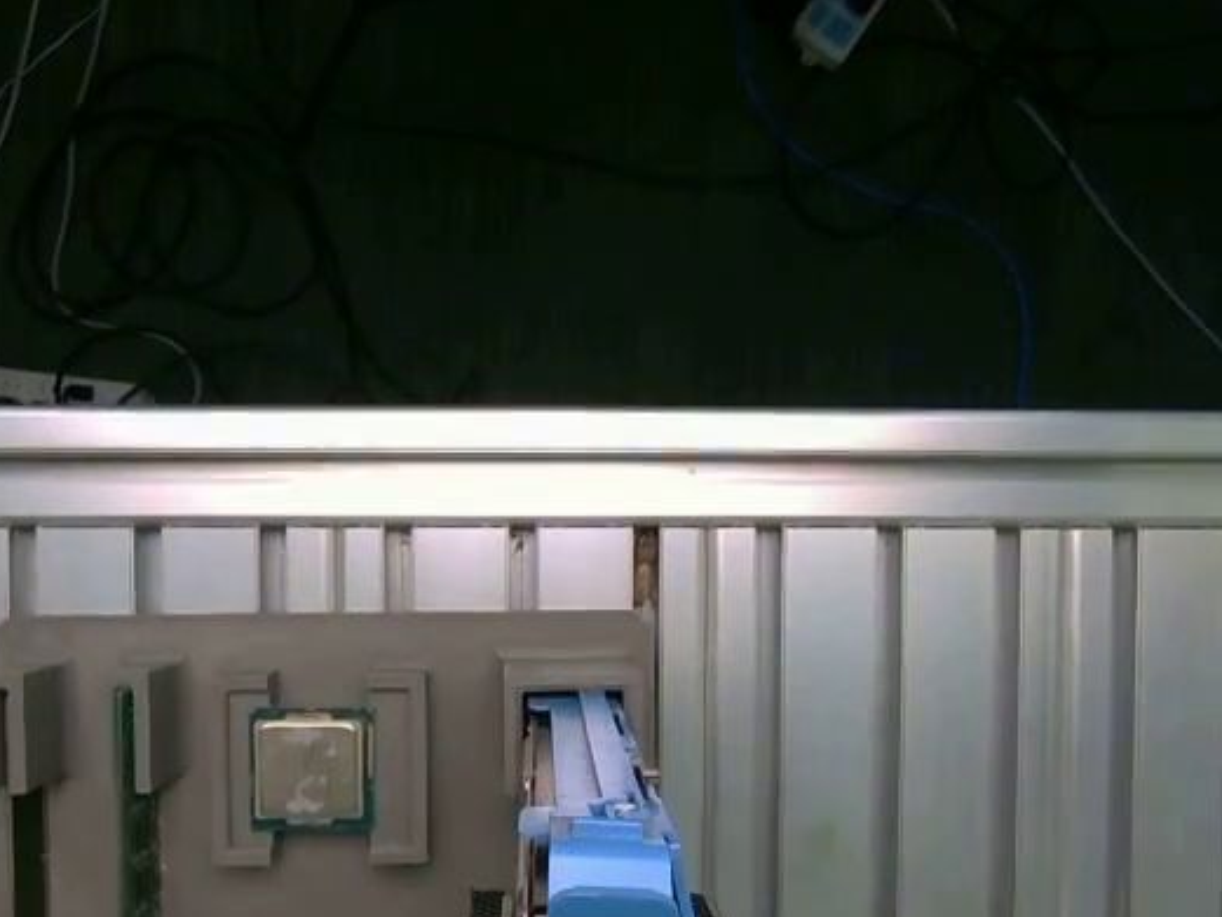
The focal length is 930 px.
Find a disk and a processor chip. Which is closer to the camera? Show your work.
Disk: at (608, 892), depth ≈ 12.9 cm
Processor chip: at (310, 772), depth ≈ 27.4 cm
Comparison: 12.9 < 27.4
Closer: disk
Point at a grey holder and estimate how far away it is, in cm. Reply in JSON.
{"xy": [435, 660], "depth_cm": 28.6}
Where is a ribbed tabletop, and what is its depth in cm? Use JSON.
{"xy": [972, 742], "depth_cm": 30.2}
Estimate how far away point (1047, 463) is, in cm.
30.2
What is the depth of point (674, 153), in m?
1.102
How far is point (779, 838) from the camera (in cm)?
30.0
